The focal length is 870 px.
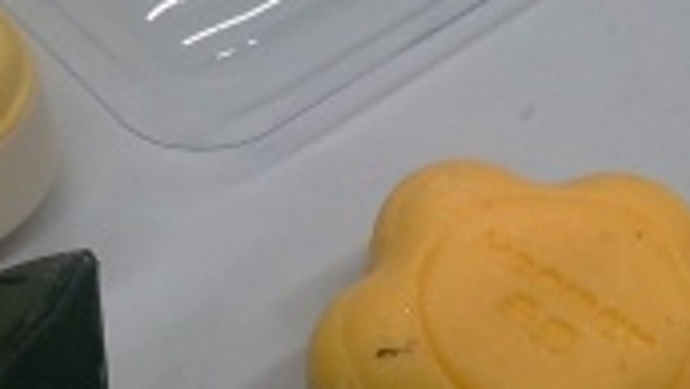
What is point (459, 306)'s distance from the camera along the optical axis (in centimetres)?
11.4

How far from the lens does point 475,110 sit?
0.611ft

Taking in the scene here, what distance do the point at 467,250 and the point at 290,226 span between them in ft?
0.17

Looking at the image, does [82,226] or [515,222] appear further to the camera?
[82,226]

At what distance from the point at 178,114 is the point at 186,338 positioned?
5.4 centimetres

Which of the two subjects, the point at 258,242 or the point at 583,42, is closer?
the point at 258,242

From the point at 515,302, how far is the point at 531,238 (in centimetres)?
1.1

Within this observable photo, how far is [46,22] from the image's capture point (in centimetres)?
20.0

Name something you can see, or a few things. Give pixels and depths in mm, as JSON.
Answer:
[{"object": "yellow flower-shaped soap", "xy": [535, 370], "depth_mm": 108}]

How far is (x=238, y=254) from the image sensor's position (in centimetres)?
16.1

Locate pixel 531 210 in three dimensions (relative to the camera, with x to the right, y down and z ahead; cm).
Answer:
(2.7, 0.2, 12.4)

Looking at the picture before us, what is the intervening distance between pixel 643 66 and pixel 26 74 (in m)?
0.13

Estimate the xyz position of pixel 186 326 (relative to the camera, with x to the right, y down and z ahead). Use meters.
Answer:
(-0.028, 0.023, 0.151)

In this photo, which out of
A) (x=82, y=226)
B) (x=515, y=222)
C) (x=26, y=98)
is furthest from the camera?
(x=82, y=226)

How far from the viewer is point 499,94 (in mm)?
190

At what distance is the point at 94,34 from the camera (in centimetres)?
19.8

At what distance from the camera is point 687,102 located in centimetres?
19.0

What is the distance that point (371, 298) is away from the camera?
0.12 m
